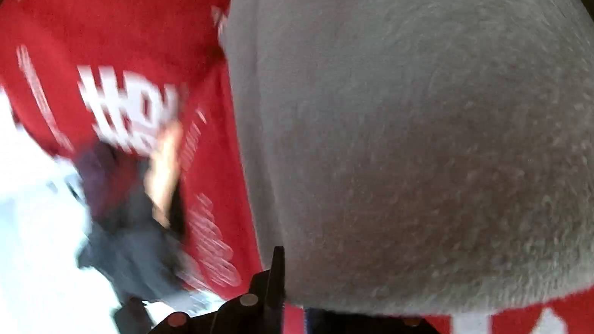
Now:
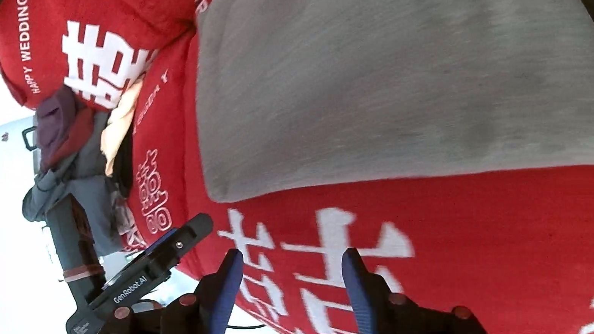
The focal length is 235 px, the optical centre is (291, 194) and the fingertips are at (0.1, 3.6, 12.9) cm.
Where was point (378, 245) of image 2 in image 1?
out of view
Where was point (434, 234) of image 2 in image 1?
out of view
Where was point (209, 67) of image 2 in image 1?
[248, 95]
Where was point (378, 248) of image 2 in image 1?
out of view
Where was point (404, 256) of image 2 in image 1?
out of view
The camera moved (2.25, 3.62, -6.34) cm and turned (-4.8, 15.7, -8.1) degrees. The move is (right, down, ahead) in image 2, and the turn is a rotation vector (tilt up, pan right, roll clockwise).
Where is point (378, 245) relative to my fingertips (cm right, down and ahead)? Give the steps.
Same point in image 1: out of view, so can't triangulate
Depth by eye ≈ 13.6 cm
Right of the camera ≈ 5.4 cm
Down from the camera ≈ 3.2 cm
From the fingertips = (right, down, depth) - fingertips = (5.4, 3.2, 13.6) - (0.1, 3.6, 12.9) = (5.3, -0.4, 0.7) cm
Between the fingers? no
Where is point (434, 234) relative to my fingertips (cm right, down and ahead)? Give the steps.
Same point in image 1: out of view, so can't triangulate
Depth by eye ≈ 11.1 cm
Right of the camera ≈ 7.9 cm
Down from the camera ≈ 2.2 cm
From the fingertips = (right, down, depth) - fingertips = (7.9, 2.2, 11.1) - (0.1, 3.6, 12.9) = (7.8, -1.4, -1.8) cm
Between the fingers? no
